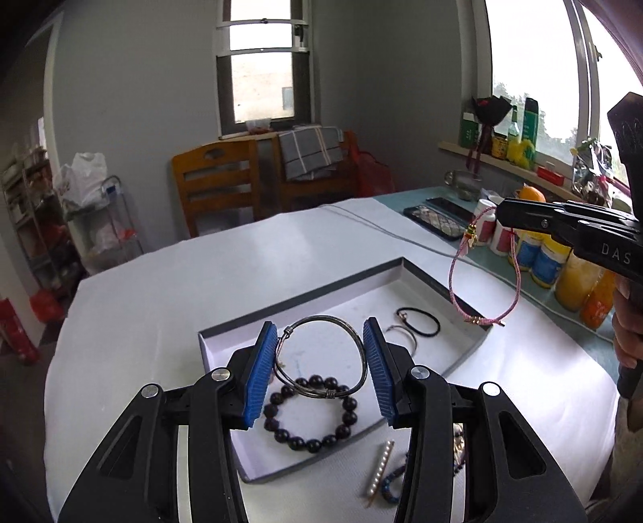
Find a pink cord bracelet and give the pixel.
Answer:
(482, 282)

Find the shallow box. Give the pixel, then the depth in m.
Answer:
(225, 338), 0.261 m

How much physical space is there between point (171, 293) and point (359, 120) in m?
1.334

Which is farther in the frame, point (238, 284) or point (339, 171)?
point (339, 171)

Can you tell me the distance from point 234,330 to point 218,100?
44.67 inches

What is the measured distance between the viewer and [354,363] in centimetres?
25.2

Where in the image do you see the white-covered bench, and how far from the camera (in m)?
(161, 282), 0.377 m

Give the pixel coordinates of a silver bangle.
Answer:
(322, 358)

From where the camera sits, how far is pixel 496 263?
394mm

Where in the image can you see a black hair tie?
(420, 322)

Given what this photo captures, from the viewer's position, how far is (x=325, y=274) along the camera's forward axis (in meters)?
0.386

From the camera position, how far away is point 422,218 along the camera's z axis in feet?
1.728

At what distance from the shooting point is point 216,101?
90.1 cm

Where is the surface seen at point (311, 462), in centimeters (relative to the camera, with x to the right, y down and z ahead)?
(-0.8, 15.8, 15.2)

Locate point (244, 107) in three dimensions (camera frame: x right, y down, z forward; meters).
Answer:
(-0.404, -0.824, 1.054)

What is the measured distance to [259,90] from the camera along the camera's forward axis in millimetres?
1037

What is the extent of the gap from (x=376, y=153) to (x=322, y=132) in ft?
1.114

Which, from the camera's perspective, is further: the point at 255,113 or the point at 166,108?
the point at 255,113

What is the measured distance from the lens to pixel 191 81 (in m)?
0.771

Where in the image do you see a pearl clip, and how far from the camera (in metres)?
(380, 469), 0.154 metres

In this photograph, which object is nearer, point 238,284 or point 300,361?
point 300,361

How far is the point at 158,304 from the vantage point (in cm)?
33.0

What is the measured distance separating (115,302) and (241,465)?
0.376 meters
